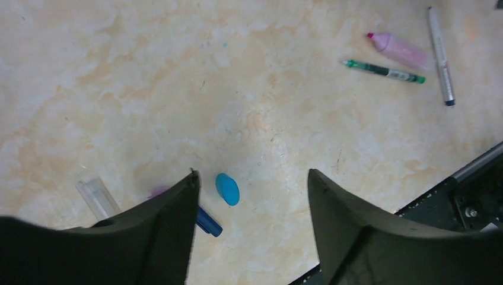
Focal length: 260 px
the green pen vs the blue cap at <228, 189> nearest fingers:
the blue cap
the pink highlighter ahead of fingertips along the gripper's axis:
0.201 meters
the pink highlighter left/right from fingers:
right 0.162 meters
